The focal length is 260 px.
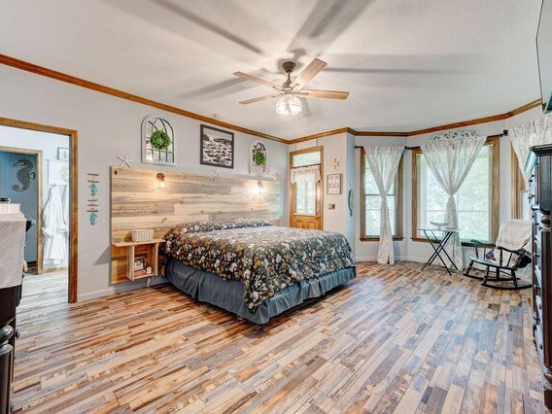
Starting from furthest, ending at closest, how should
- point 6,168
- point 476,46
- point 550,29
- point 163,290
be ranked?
point 6,168
point 163,290
point 476,46
point 550,29

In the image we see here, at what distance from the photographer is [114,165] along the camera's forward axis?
344 cm

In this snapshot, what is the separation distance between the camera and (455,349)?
2155 millimetres

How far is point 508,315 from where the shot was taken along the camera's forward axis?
2.76 metres

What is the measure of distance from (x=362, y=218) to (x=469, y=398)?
12.6ft

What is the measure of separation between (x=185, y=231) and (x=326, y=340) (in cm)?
236

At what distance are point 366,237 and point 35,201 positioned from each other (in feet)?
20.2

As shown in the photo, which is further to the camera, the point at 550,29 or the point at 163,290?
the point at 163,290

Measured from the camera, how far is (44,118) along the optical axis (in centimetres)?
293

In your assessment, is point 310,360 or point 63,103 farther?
point 63,103

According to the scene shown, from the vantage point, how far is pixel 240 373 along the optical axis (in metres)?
1.87

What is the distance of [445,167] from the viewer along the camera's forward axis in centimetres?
473

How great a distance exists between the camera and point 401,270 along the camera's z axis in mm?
4537

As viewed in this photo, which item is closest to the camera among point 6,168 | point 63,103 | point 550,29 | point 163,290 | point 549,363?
point 549,363

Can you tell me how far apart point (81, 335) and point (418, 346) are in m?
2.97

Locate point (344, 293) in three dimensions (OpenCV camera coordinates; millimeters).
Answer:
(915, 1146, 3462)

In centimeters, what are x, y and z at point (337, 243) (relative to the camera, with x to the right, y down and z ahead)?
(87, 51, 367)

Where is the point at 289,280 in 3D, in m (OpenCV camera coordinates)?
(0.14, 0.79, 2.81)

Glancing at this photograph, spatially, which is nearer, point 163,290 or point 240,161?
point 163,290

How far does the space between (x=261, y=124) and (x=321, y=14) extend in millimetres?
2863

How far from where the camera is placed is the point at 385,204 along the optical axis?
17.0 ft

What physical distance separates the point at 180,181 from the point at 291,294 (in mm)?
2467

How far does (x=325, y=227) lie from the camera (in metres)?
5.34
